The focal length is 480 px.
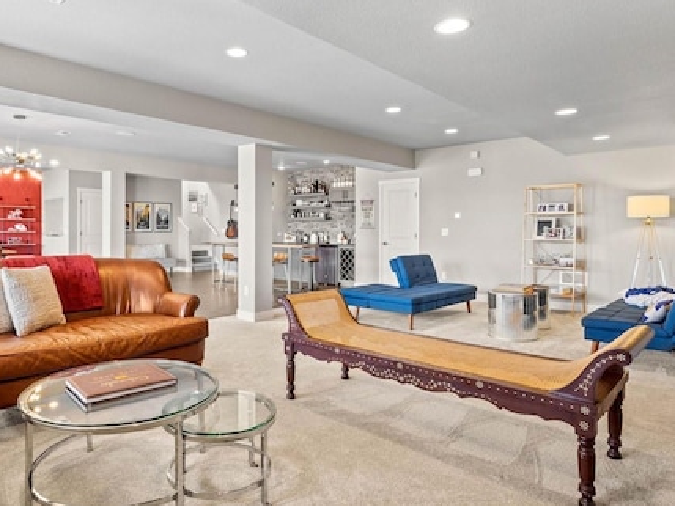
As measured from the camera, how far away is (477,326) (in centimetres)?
612

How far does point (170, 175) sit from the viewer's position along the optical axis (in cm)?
962

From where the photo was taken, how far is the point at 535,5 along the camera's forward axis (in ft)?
8.50

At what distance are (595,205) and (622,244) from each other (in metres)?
0.64

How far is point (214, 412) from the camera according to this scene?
7.27 feet

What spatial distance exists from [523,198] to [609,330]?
370 centimetres

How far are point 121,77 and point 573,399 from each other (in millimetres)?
4214

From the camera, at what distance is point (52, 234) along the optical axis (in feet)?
32.9

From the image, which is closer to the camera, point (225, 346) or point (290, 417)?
point (290, 417)

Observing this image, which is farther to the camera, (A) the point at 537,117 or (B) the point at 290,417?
(A) the point at 537,117

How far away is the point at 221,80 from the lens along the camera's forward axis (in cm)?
445

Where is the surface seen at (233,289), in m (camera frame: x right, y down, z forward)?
(-2.04, 0.71, 9.21)

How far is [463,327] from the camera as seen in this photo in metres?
6.02

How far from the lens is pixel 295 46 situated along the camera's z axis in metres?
3.71

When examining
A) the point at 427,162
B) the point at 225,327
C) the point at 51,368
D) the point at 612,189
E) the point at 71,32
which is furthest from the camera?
the point at 427,162

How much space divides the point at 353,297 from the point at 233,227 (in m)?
6.83

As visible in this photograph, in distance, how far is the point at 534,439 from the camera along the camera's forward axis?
9.50 ft

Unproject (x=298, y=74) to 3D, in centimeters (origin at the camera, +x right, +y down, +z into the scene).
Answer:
(-38, -165, 439)

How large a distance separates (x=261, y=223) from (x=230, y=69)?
2.41 metres

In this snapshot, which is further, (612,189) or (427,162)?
(427,162)

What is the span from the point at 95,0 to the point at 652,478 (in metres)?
3.95

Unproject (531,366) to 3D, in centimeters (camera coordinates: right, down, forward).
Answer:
(101, 61, 279)

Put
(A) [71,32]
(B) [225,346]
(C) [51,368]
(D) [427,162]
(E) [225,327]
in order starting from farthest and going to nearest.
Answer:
(D) [427,162] > (E) [225,327] > (B) [225,346] > (A) [71,32] > (C) [51,368]
